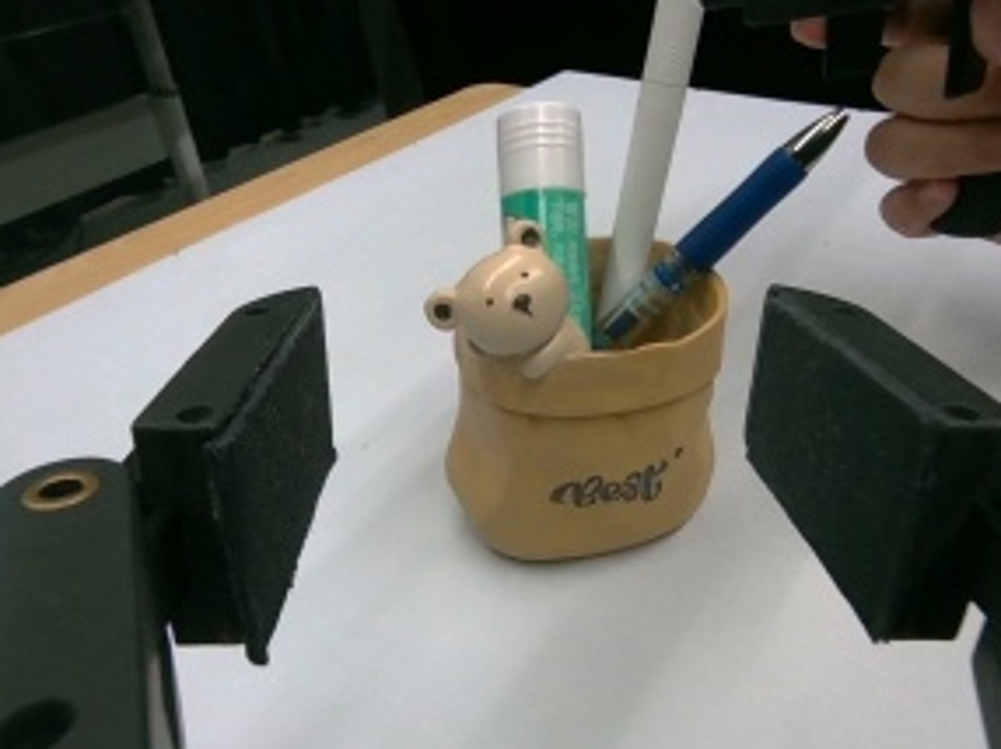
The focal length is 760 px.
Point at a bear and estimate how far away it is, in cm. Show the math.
Position in the image: (509, 299)
Edge pixels: (477, 267), (561, 355)
Span in the image = sqrt((561 - 477)^2 + (355 - 267)^2) = 122 px
Actual span: about 3.1 cm
Depth = focal length * actual span / span in the image = 760 * 3.1 / 122 = 19.3 cm
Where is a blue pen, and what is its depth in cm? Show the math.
Position in the image: (687, 264)
Edge pixels: (604, 342), (841, 114)
Span in the image = sqrt((841 - 604)^2 + (342 - 114)^2) = 329 px
Actual span: about 8.9 cm
Depth = focal length * actual span / span in the image = 760 * 8.9 / 329 = 20.6 cm
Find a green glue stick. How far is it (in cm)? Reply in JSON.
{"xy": [537, 127], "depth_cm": 22.0}
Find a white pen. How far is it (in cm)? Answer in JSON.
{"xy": [677, 5], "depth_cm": 20.0}
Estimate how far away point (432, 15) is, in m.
1.434
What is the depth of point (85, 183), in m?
1.722
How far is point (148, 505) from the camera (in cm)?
7.7
